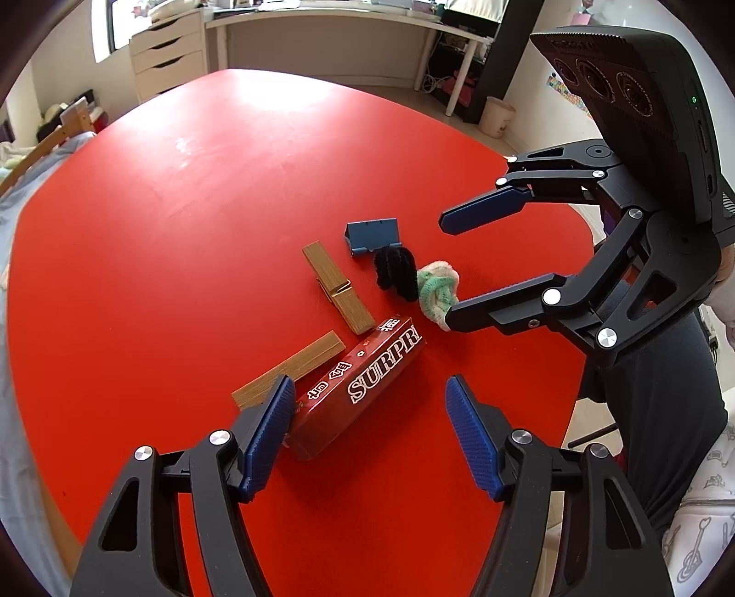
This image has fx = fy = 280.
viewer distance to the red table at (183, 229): 0.164 m
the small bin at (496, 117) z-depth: 1.241 m
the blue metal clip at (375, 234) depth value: 0.168 m
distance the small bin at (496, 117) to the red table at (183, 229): 1.749 m
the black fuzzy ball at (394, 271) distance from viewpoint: 0.147 m
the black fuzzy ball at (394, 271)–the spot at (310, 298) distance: 0.049 m
